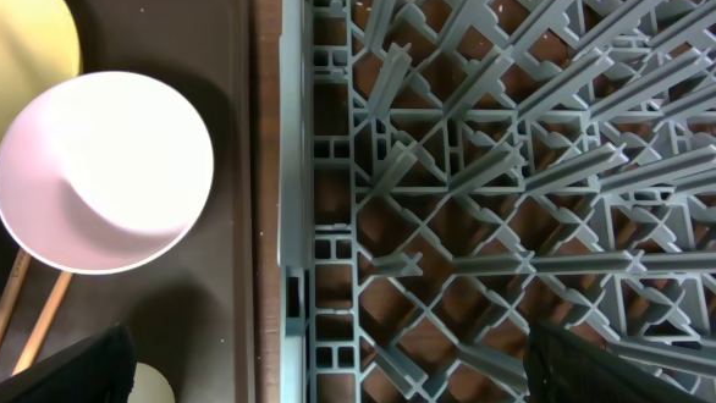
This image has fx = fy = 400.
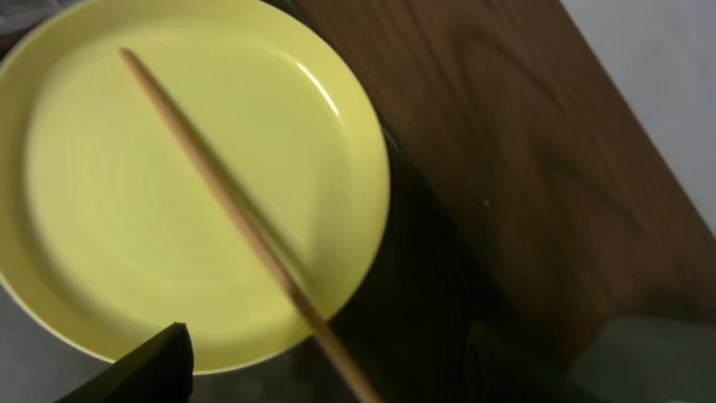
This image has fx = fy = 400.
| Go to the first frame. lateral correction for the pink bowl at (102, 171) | 14.5 cm left |
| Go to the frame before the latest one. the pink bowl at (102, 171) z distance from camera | 26.0 cm |
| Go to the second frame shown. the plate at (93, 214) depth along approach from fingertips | 9.3 cm |
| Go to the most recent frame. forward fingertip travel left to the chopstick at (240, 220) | 10.8 cm |
